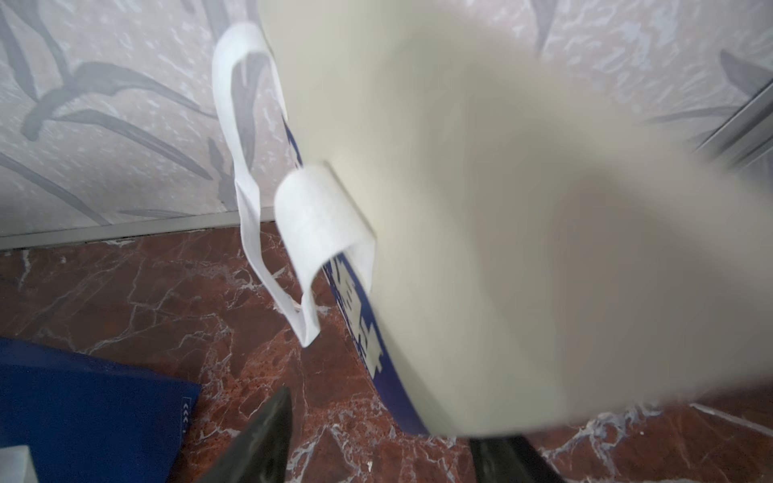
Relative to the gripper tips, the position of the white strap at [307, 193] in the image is higher.
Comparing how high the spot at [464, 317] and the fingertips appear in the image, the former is higher.
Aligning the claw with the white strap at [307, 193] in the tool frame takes 0.8in to the left and 2.6in up.
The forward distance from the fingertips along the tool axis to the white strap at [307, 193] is 0.4in.
